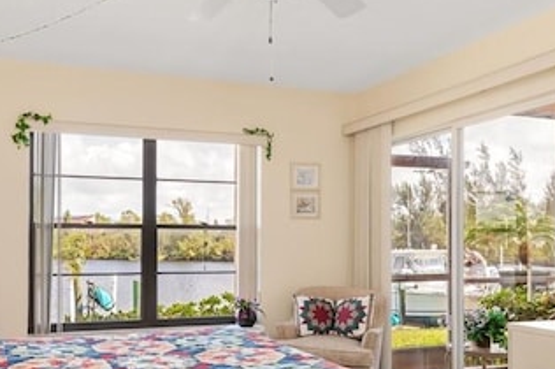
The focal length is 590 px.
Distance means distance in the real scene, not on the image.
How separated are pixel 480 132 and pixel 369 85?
118 centimetres

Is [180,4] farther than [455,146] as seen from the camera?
No

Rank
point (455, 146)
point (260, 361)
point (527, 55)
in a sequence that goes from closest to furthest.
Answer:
point (260, 361) → point (527, 55) → point (455, 146)

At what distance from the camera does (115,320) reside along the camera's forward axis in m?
4.66

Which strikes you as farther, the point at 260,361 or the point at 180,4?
the point at 180,4

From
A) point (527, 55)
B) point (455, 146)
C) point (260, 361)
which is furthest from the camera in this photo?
point (455, 146)

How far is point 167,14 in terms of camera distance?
3.54 metres

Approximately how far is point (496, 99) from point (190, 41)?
2072mm

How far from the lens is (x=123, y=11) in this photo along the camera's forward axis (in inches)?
136

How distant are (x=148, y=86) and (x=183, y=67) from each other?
37cm

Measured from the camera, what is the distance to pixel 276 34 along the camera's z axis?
392 centimetres

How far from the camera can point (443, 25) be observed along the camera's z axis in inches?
153

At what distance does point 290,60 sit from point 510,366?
2.55 meters

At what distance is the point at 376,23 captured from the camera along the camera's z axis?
3.81 m

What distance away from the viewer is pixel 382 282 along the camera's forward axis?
4952mm

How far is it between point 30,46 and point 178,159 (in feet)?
5.03

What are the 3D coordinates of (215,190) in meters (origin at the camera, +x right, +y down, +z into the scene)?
(-0.56, 0.06, 5.18)

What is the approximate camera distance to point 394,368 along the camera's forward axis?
502 centimetres

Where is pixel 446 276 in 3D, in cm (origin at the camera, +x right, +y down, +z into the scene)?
(129, 73, 468)

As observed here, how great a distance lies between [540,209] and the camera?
4.01m

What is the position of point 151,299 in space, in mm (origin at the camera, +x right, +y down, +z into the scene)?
(-1066, 973, 4815)

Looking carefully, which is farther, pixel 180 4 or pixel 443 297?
pixel 443 297

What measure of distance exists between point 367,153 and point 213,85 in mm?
1465
